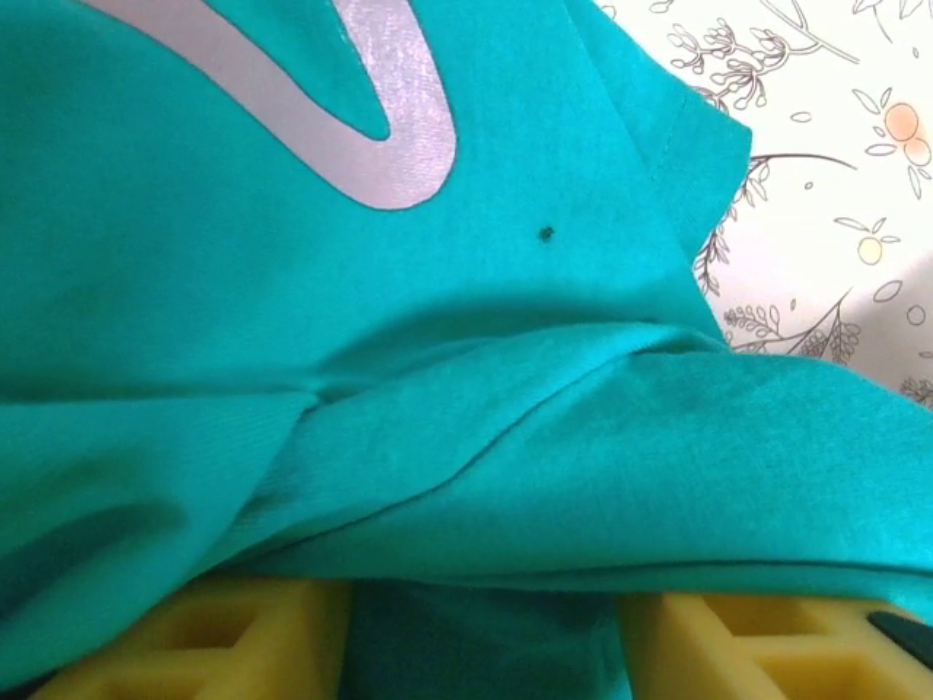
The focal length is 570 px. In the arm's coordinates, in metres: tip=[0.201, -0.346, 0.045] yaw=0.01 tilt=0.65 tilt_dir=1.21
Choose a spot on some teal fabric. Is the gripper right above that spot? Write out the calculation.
Teal fabric: at (452, 409)
Where the gripper would land: (482, 558)
Error right in the image ≈ -0.008 m
Error up in the image ≈ 0.024 m
Image right, in the arm's axes = (cos(yaw), sin(yaw)) = (cos(0.01), sin(0.01)) = (1.000, 0.010)
Image up, in the arm's axes = (-sin(yaw), cos(yaw)) = (-0.010, 1.000)
Move = error right × image right + error up × image up = -0.008 × (1.000, 0.010) + 0.024 × (-0.010, 1.000) = (-0.008, 0.024) m
Target = tip + move = (0.201, -0.346) + (-0.008, 0.024) = (0.193, -0.322) m
Distance to move = √((-0.008)² + 0.024²) = 0.025 m
Lined up (within 0.02 m)? 0.025 ≥ 0.02, so no
